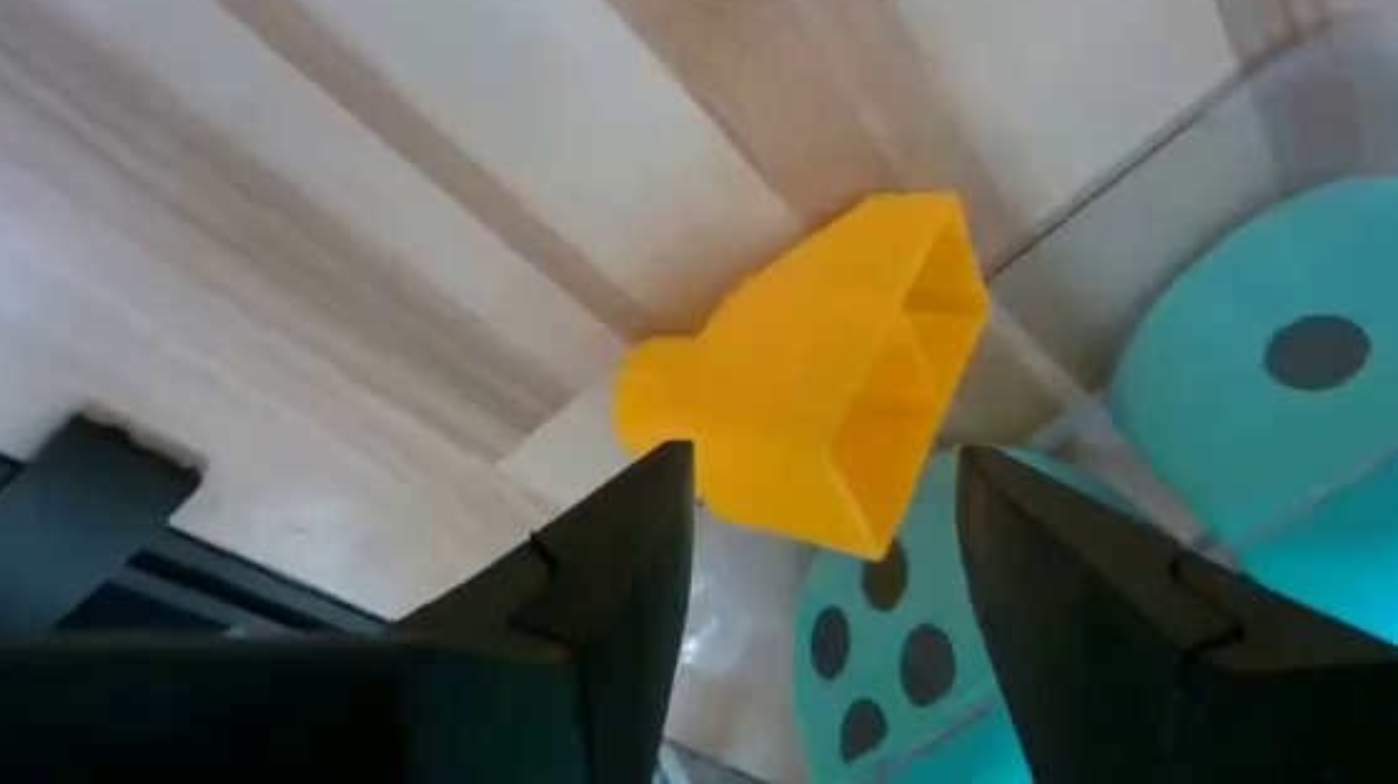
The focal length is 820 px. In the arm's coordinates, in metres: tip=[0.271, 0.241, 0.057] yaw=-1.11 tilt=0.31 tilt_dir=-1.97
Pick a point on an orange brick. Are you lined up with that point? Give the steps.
Orange brick: at (812, 394)
Spot straight below the gripper: (732, 241)
Error right in the image ≈ 0.005 m
Error up in the image ≈ -0.007 m
Image right, in the arm's axes = (cos(yaw), sin(yaw)) = (cos(-1.11), sin(-1.11)) = (0.445, -0.896)
Image up, in the arm's axes = (-sin(yaw), cos(yaw)) = (0.896, 0.445)
Move = error right × image right + error up × image up = 0.005 × (0.445, -0.896) + (-0.007) × (0.896, 0.445) = (-0.004, -0.008) m
Target = tip + move = (0.271, 0.241) + (-0.004, -0.008) = (0.267, 0.233) m
Distance to move = √((-0.004)² + (-0.008)²) = 0.009 m
Lined up (within 0.02 m)? 0.009 < 0.02, so yes
